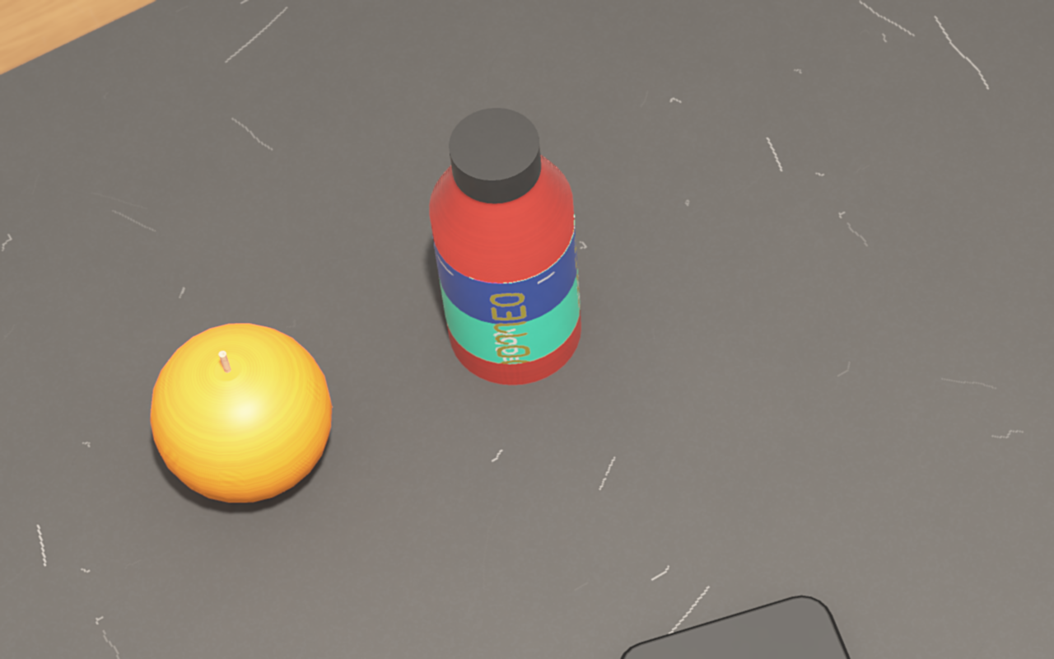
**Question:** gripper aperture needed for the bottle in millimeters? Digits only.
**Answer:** 48

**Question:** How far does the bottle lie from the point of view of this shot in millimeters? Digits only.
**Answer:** 748

